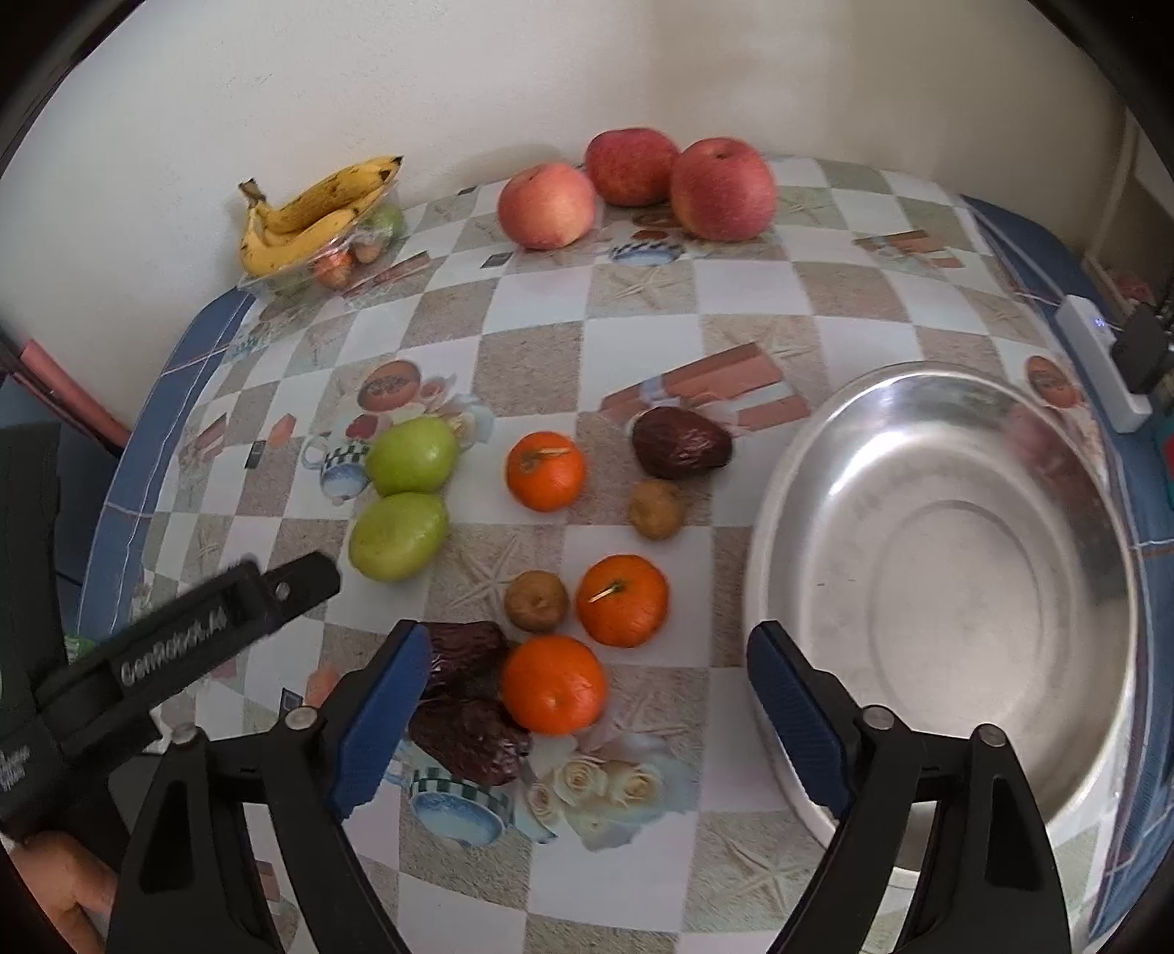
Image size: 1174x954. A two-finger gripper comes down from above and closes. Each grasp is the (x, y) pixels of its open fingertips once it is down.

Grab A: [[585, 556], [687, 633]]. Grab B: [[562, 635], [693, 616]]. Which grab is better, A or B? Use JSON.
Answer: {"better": "A", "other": "blocked"}

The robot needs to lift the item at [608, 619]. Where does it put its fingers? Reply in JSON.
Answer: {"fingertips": [[571, 543], [685, 671]]}

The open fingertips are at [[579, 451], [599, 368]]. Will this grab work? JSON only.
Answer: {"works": false, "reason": "finger_hits_object"}

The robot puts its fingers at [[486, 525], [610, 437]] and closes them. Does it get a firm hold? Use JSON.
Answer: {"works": true}

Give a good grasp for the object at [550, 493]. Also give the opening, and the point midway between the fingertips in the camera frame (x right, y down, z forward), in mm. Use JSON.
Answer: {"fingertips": [[496, 514], [603, 448]], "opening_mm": 57, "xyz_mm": [-16, -10, 202]}

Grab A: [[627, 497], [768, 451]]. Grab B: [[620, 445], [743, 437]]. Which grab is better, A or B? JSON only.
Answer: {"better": "B", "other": "blocked"}

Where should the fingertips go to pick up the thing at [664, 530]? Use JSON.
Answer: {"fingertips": [[610, 473], [748, 429]]}

